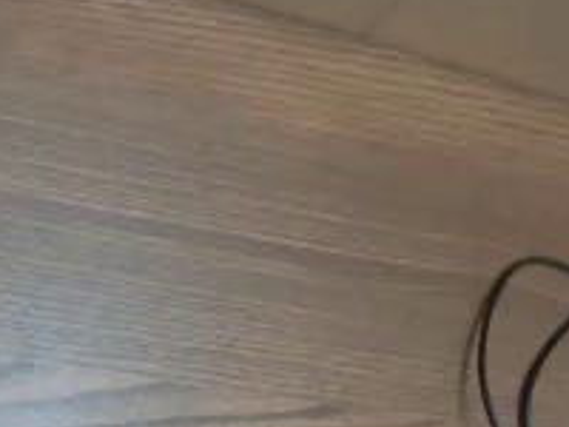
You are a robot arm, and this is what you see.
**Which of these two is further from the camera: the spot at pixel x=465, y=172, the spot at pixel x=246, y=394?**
the spot at pixel x=465, y=172

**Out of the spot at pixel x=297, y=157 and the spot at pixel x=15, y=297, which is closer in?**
the spot at pixel x=15, y=297

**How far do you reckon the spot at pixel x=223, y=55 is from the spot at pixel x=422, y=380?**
0.235 m

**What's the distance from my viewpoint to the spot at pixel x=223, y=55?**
0.589 m

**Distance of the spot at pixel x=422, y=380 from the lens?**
0.580 m

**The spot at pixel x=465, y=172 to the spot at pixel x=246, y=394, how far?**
0.240 m

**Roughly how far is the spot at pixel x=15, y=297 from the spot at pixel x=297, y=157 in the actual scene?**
0.208 m

